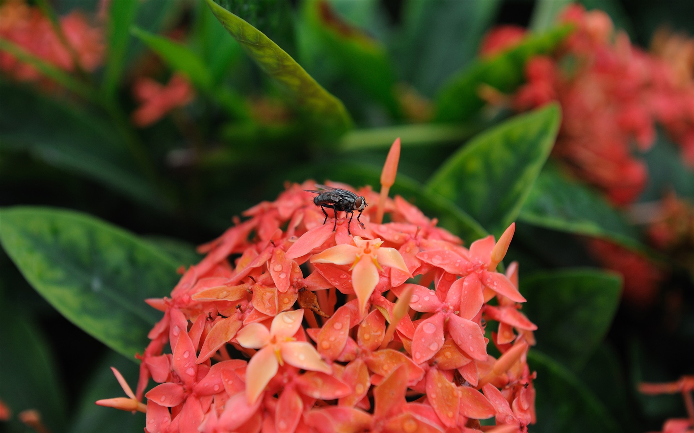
The photo places the green leaf at pixel column 493, row 75 at a depth of 19 cm.
The span of the pink flower cluster at pixel column 337, row 330 along its longest direction is 6 cm.
The camera is separated from the pink flower cluster at pixel column 337, row 330 by 10 cm.
In the comparison between the wet petal at pixel column 260, row 372 and the flower bud spike at pixel column 388, row 177, the closer to the camera is the wet petal.
The estimated depth of the fly from the camera is 12 cm.
